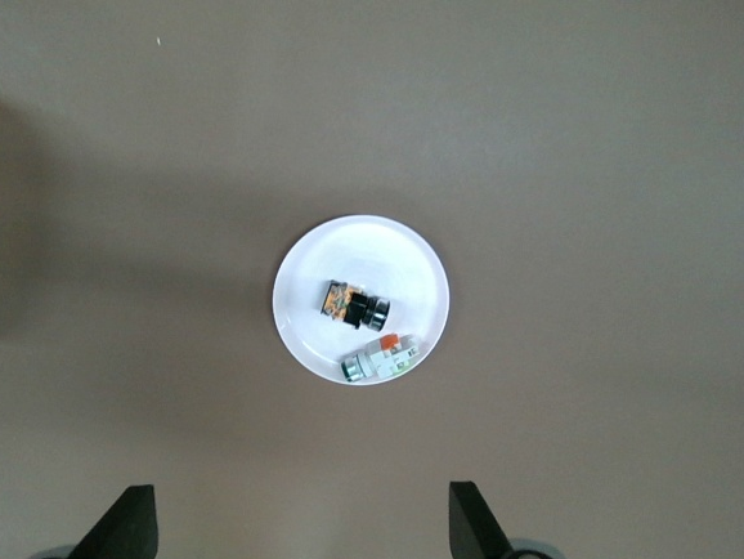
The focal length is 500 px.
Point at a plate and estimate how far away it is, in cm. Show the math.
Location: (367, 251)
Edges: (273, 300), (448, 300)
Apparent size = 448 - 273 = 175 px
Actual size ~ 18.5 cm
Distance = focal length * actual size / apparent size = 500 * 18.5 / 175 = 52.9 cm
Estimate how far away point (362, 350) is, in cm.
54.3
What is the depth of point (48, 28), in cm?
46.7
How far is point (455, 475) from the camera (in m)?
0.601
